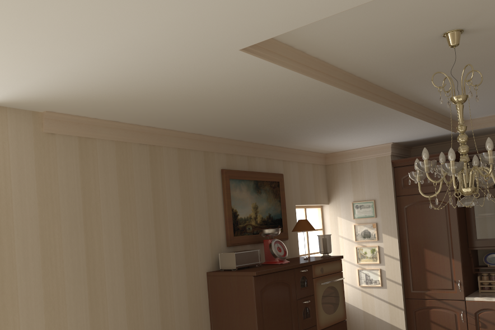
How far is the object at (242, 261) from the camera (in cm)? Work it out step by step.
Edge pixels: (219, 262), (260, 259)
Physical size ≈ 35.2 cm
Size in pixels = √((260 - 219)² + (262 - 259)²) = 41 px
Focal length ≈ 500 px
Distance = focal length × physical size / size in pixels = 500 × 35.2 / 41 = 429.3 cm
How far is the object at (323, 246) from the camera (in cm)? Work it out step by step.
Edge pixels: (324, 234), (325, 256)
Physical size ≈ 22.1 cm
Size in pixels = √((325 - 324)² + (256 - 234)²) = 22 px
Distance = focal length × physical size / size in pixels = 500 × 22.1 / 22 = 502.3 cm
